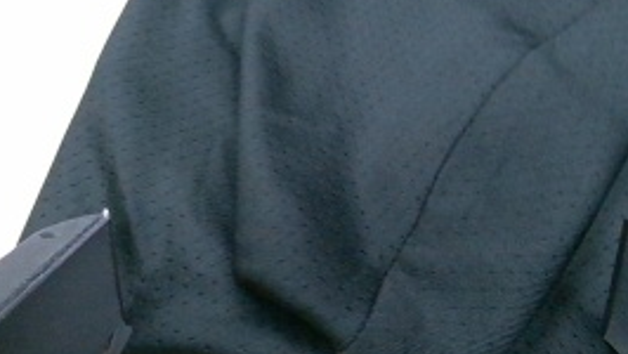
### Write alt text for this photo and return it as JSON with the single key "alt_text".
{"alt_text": "Close-up of dark, perforated fabric with folds and a seam, seen between the fingers of a gripper."}

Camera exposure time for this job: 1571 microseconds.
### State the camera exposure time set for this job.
1571 microseconds

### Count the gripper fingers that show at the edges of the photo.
Two gripper fingers are visible, one on each side.

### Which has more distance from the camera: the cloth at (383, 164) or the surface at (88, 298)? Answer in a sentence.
My answer is the cloth at (383, 164).

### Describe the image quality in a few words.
Slightly soft and low-resolution, with a blown-out white background.

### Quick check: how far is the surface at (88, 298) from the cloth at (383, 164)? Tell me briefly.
Best guess: 3.4 inches.

